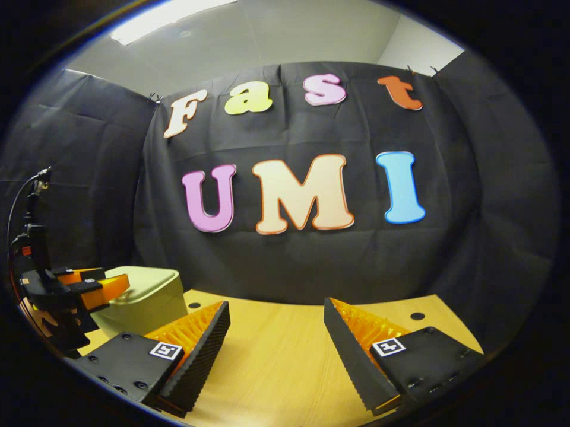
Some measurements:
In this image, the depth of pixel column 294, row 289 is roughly 0.708m.
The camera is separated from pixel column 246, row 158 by 0.764m.
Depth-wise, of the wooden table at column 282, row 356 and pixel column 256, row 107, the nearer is the wooden table at column 282, row 356.
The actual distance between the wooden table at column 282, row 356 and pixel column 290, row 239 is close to 0.459m.
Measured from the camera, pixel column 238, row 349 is 0.396m away.
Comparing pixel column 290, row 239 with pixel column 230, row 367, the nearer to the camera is pixel column 230, row 367.
